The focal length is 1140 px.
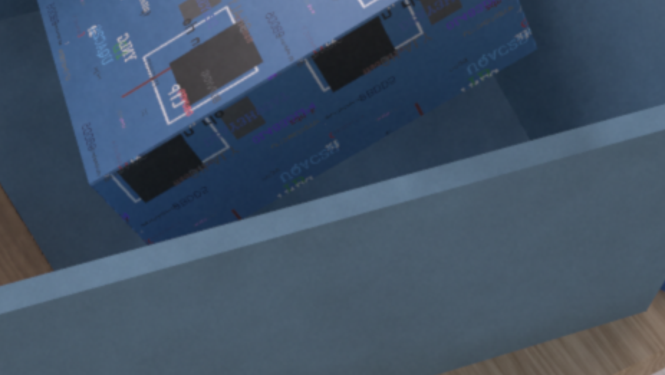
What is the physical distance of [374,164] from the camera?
2.035 feet

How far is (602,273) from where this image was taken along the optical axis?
1.718 ft

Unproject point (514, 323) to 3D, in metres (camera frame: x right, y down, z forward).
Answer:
(0.084, 0.063, 0.537)

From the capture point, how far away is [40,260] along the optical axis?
50.9 centimetres

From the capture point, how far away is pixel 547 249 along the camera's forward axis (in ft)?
1.582

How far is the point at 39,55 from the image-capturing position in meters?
0.651

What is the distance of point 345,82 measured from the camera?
44.3 cm

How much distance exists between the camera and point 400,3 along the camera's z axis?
0.425 meters

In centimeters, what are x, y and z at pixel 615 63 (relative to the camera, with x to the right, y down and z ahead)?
(12.7, -5.6, 52.6)

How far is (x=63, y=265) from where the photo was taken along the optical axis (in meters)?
0.575

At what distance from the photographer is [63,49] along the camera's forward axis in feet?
1.603
